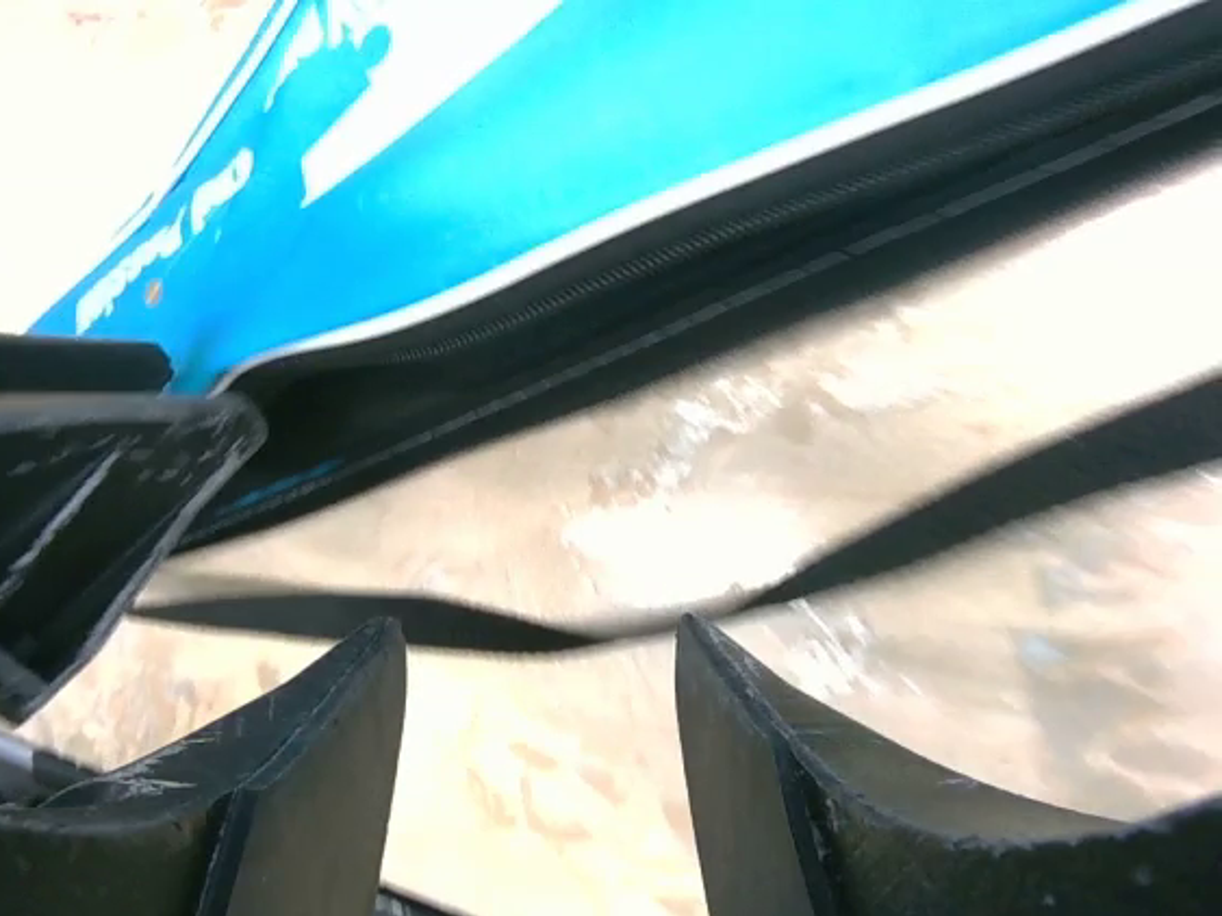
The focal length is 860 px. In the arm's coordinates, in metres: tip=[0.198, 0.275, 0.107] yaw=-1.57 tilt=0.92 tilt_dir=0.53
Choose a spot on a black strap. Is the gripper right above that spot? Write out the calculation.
Black strap: pixel (1162, 435)
Spot straight below the gripper: (734, 565)
Offset right in the image ≈ 0.091 m
Offset up in the image ≈ 0.035 m
Image right, in the arm's axes = (cos(yaw), sin(yaw)) = (cos(-1.57), sin(-1.57)) = (0.001, -1.000)
Image up, in the arm's axes = (-sin(yaw), cos(yaw)) = (1.000, 0.001)
Move = offset right × image right + offset up × image up = 0.091 × (0.001, -1.000) + 0.035 × (1.000, 0.001) = (0.035, -0.091) m
Goal = tip + move = (0.198, 0.275) + (0.035, -0.091) = (0.233, 0.184) m
Length of the move = √(0.035² + (-0.091)²) = 0.097 m
Lined up (within 0.02 m)? 0.097 ≥ 0.02, so no
